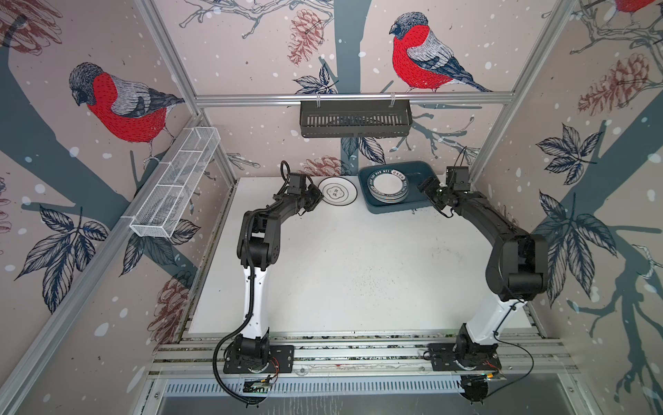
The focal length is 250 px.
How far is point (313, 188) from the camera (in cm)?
99.2
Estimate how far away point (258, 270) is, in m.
0.62
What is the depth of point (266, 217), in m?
0.66
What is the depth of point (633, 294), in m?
0.56
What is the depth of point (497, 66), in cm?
87.9
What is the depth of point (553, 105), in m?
0.77
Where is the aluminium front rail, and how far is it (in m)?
(317, 355), 0.756 m
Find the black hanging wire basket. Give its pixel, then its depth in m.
(339, 119), 1.075 m
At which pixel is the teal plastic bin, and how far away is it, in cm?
(374, 205), 107.6 cm
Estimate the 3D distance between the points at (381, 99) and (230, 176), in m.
0.79
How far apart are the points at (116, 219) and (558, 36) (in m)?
1.36
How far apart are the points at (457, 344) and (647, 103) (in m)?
0.70
